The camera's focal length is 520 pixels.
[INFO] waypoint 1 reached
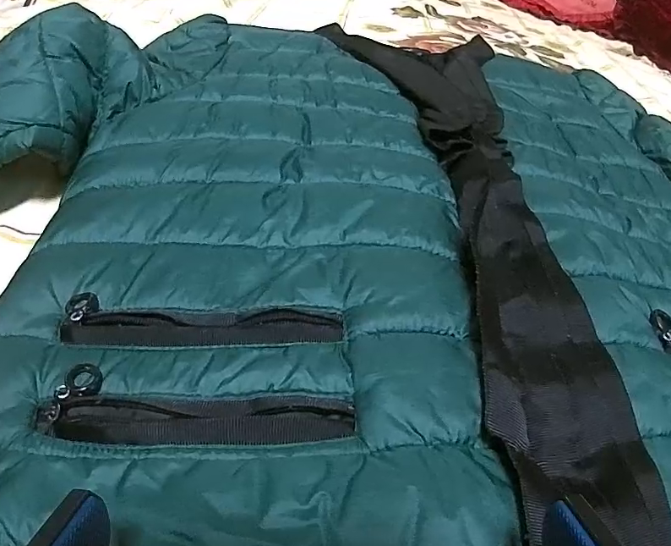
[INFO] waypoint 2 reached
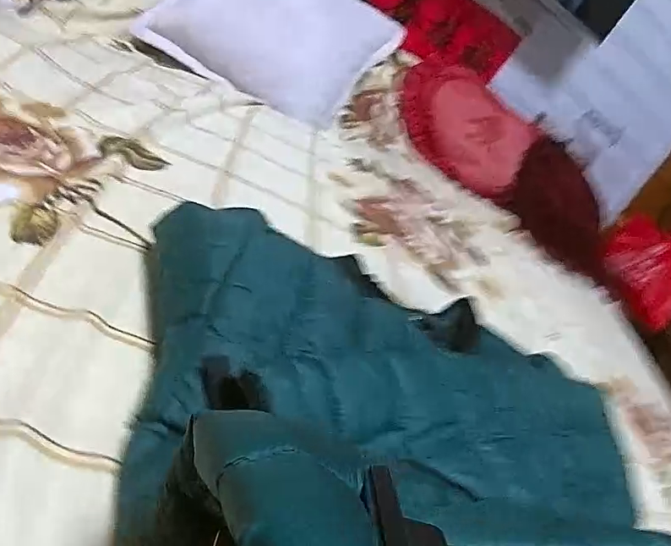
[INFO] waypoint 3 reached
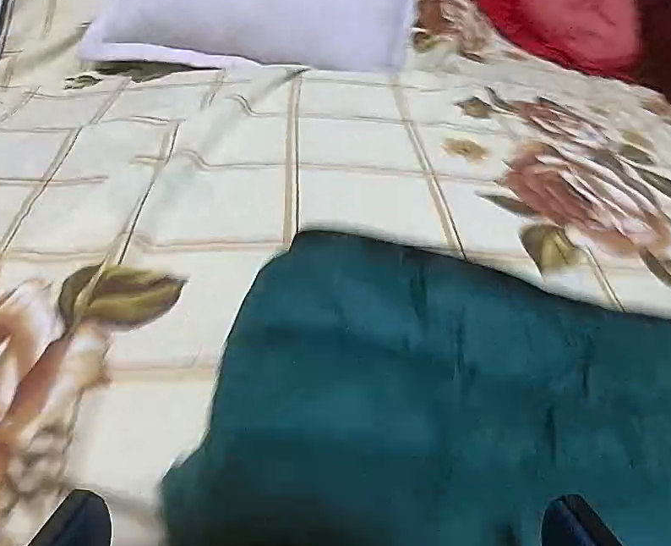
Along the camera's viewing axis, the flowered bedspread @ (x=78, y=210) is 33.3 cm out.
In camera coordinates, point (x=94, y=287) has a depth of 27.9 cm.
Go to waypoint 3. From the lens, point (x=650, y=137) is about 57.2 cm away.
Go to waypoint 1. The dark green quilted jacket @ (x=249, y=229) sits 22.7 cm from the camera.
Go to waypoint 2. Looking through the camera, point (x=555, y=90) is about 132.9 cm away.
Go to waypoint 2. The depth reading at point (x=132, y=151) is 48.7 cm.
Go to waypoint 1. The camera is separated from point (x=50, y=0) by 70.7 cm.
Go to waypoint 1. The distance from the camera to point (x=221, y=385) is 16.7 cm.
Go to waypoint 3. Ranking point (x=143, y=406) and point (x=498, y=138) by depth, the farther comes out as point (x=498, y=138).
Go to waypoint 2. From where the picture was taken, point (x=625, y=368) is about 84.3 cm away.
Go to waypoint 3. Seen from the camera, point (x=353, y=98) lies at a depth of 50.6 cm.
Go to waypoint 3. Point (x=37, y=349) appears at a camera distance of 24.3 cm.
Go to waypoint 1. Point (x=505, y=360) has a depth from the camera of 17.5 cm.
